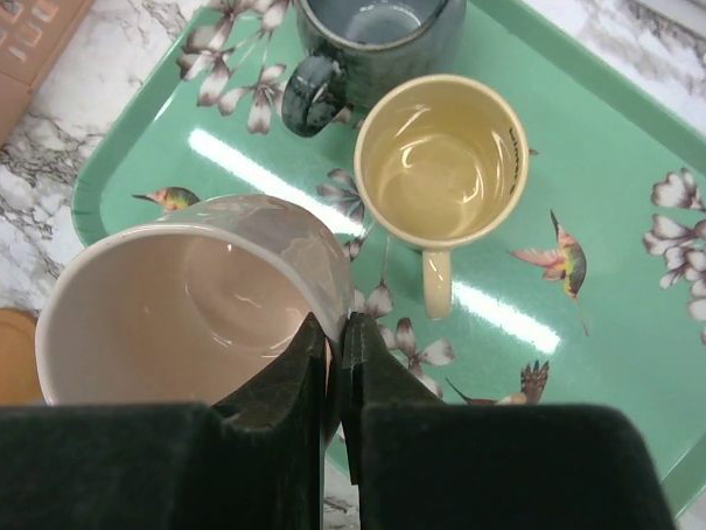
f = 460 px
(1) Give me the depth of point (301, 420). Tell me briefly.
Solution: 66 mm, roughly.
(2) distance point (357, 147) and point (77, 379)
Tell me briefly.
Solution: Looks like 147 mm.
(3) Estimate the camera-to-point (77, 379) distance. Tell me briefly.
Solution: 139 mm from the camera.
